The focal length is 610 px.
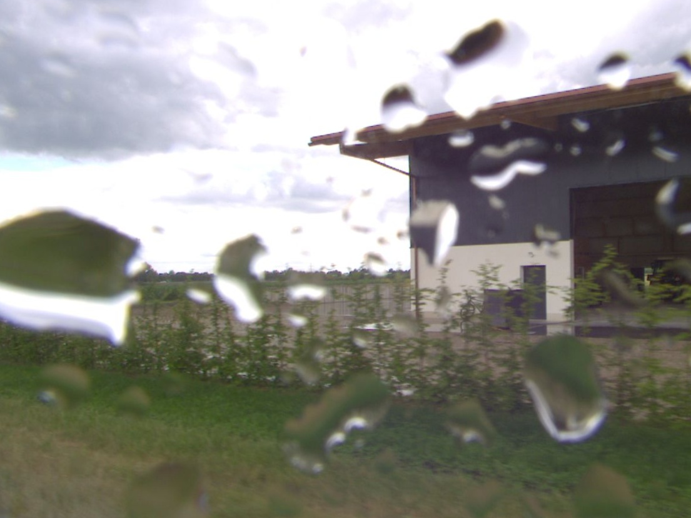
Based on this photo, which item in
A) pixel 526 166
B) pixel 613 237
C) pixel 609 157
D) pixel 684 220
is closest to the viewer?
pixel 609 157

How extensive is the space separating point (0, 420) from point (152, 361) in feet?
12.5

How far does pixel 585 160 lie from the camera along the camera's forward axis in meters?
22.6

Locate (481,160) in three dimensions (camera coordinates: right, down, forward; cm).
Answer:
(577, -401, 2548)

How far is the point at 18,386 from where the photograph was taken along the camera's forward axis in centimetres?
1234

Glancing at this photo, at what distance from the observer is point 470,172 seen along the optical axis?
2582cm

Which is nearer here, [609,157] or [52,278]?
[52,278]

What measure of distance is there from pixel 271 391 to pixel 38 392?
180 inches

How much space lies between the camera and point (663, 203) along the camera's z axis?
40169 mm

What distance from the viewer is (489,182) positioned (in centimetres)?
2517

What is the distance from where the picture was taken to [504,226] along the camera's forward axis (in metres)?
24.7

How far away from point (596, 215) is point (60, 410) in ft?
135

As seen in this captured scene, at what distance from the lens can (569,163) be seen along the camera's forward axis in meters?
22.9

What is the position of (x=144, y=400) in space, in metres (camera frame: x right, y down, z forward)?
(-3.11, 2.17, 10.25)

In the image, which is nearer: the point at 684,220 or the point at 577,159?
the point at 577,159

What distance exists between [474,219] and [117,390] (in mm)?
17703

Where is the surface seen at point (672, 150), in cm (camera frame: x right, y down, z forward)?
(1163, -375, 2058)

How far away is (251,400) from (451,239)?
18.4m

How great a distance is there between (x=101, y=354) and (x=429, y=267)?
16585mm

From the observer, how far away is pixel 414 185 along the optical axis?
27.6 m

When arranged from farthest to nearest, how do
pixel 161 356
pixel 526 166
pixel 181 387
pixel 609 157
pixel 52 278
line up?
1. pixel 526 166
2. pixel 609 157
3. pixel 52 278
4. pixel 161 356
5. pixel 181 387

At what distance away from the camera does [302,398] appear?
8.81 metres

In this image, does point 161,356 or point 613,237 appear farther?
point 613,237
